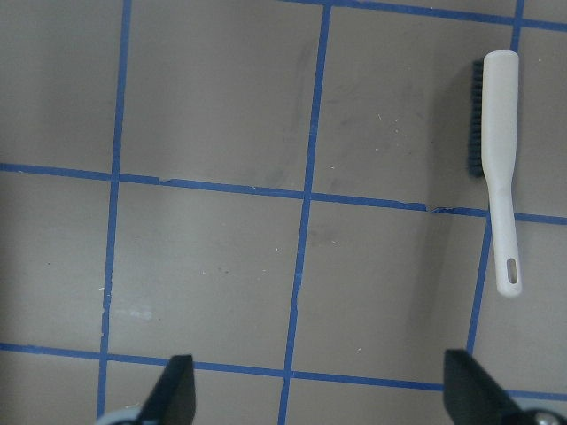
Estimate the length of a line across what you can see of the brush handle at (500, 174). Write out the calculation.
Real span ≈ 26.7 cm
Edge pixels: (499, 50), (502, 294)
Span in pixels = √((502 − 499)² + (294 − 50)²) = 244 px
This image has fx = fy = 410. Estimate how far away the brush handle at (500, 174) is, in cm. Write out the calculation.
Distance from the camera = focal length × real span ÷ span in pixels = 410 × 26.7 ÷ 244 = 44.9 cm
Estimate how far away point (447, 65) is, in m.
0.501
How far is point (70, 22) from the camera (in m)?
0.495
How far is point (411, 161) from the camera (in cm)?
51.5
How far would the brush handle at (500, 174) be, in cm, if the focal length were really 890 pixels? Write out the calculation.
Distance from the camera = focal length × real span ÷ span in pixels = 890 × 26.7 ÷ 244 = 97.4 cm
